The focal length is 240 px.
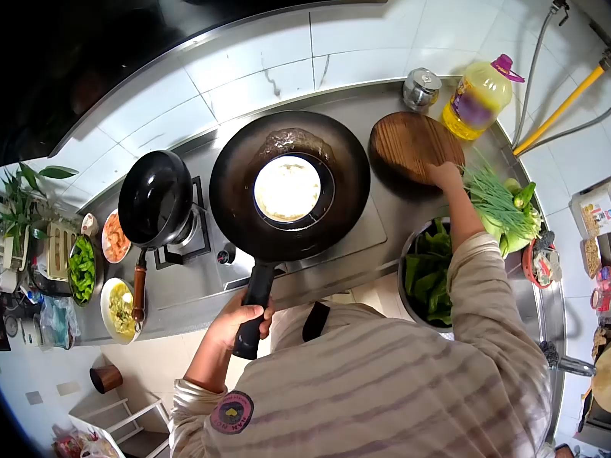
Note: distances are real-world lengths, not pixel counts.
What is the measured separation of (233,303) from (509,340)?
1.242ft

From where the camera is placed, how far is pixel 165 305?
2.102ft

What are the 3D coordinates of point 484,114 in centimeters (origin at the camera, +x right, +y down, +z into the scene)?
(54.6, -36.2, 51.0)

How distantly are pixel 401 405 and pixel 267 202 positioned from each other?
0.39 m

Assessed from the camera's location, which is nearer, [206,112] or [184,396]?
[184,396]

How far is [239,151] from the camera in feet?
1.63

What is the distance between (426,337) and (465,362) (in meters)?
0.07

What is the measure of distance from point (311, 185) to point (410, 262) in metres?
0.26

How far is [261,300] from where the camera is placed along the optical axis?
0.35 metres

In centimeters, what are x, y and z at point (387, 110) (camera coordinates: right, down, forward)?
(28.7, -43.1, 74.0)

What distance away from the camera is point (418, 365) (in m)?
0.19

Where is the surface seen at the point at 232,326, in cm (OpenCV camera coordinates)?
(-11.1, 14.5, 31.8)

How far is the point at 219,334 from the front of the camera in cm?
33.0

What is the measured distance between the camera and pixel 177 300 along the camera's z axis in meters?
0.66

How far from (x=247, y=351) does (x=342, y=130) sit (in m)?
0.44

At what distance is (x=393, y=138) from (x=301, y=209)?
0.40 meters

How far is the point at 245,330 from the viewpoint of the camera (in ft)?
1.05

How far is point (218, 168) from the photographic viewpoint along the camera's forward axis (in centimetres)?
46.7

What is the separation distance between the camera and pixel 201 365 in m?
0.32
